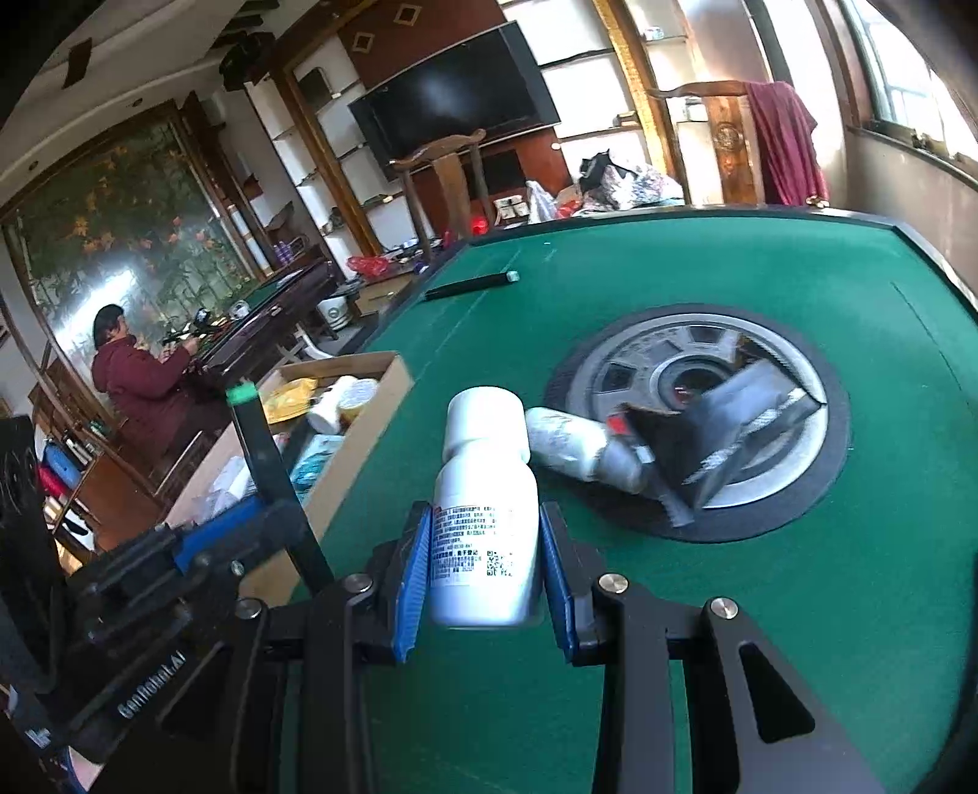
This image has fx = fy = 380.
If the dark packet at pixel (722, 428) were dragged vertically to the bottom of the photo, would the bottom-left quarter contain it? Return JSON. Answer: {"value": "no"}
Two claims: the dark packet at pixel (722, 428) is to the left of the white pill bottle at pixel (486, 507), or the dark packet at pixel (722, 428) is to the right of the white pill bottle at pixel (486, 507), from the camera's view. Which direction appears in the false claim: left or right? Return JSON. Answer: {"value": "left"}
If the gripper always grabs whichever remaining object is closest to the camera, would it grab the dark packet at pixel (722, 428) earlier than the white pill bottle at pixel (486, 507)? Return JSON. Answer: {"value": "no"}
